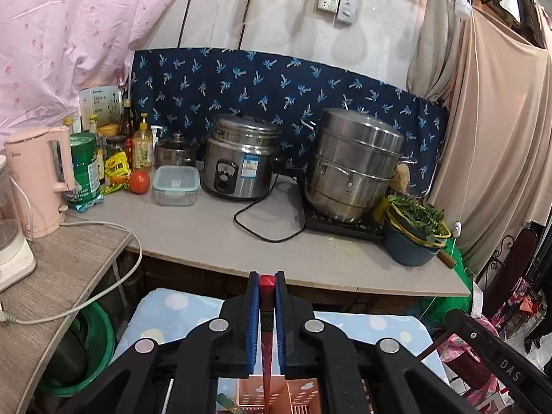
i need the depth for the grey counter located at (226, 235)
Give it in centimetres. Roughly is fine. 64 centimetres
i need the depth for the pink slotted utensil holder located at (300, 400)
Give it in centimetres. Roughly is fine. 29 centimetres
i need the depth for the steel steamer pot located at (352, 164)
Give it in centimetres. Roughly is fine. 64 centimetres
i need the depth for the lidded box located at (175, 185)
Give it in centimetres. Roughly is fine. 68 centimetres
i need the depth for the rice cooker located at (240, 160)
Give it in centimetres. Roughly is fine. 72 centimetres
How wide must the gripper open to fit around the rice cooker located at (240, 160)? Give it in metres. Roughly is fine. 0.22 metres
